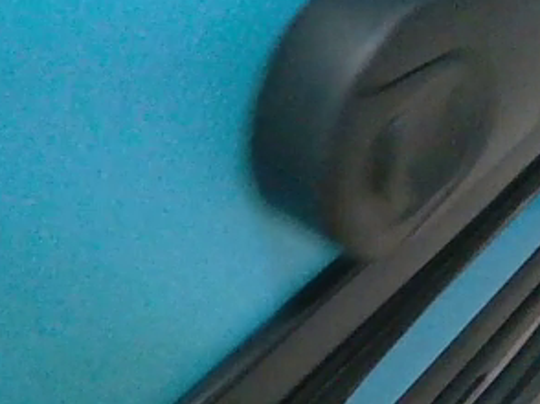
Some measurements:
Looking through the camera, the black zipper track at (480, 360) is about 13.1 cm away.
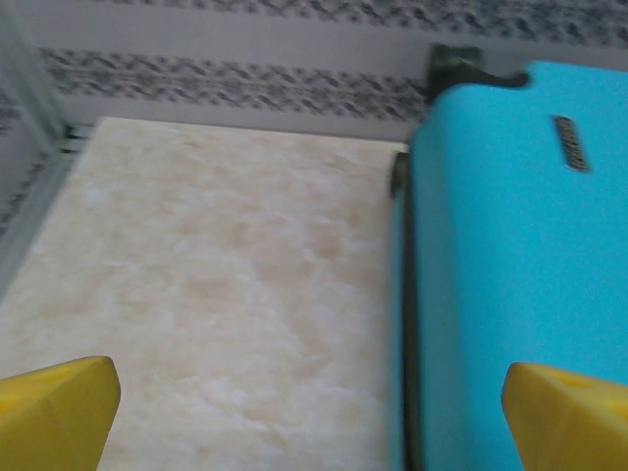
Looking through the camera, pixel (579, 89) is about 31.2 cm away.
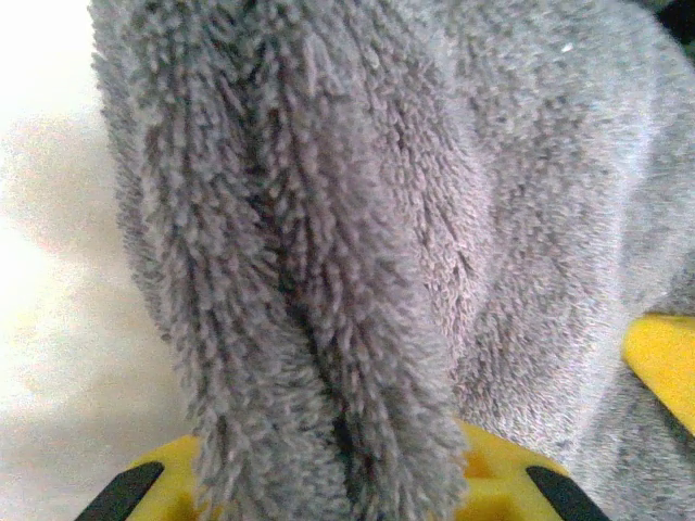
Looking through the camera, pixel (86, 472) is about 10.2 cm away.
